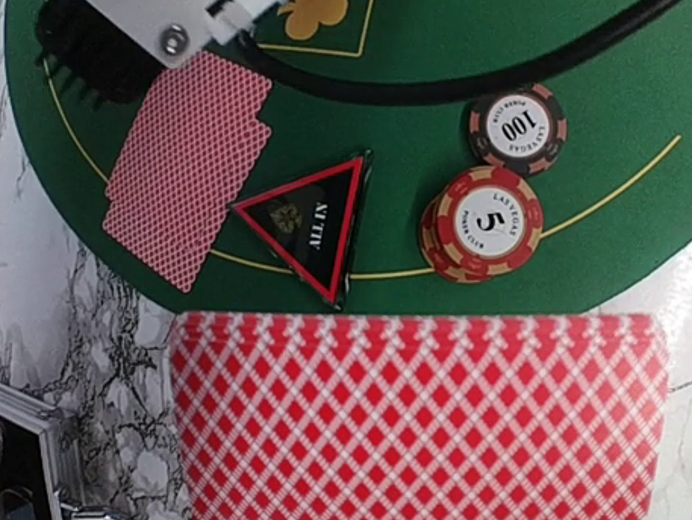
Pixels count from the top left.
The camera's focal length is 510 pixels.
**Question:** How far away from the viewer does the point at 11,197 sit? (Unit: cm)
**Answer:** 27.1 centimetres

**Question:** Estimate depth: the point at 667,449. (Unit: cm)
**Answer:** 19.4 centimetres

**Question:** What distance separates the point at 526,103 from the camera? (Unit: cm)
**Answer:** 19.1 centimetres

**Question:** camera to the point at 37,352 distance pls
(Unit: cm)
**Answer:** 27.3 centimetres

